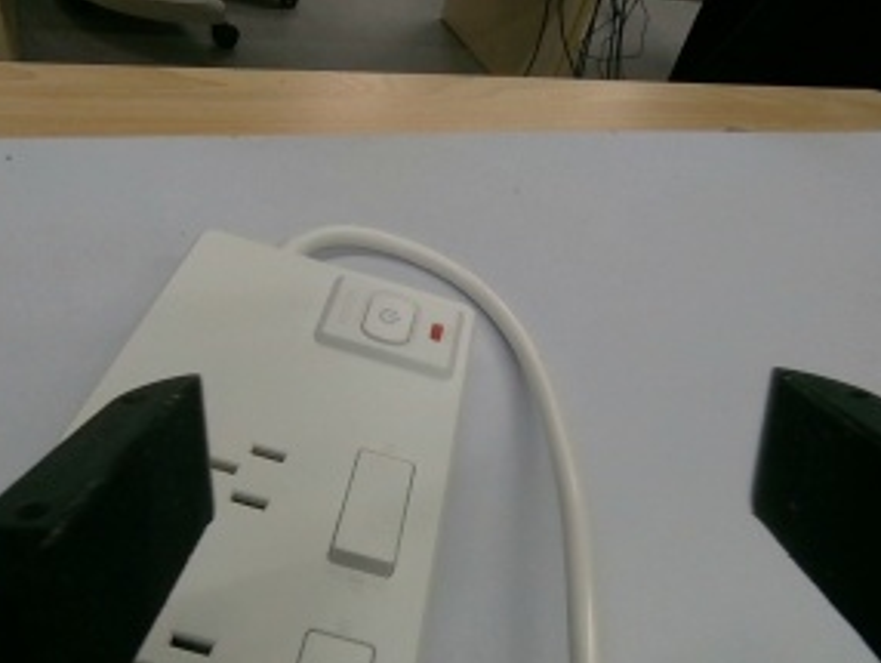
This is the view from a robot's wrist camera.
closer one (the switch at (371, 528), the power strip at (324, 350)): the switch
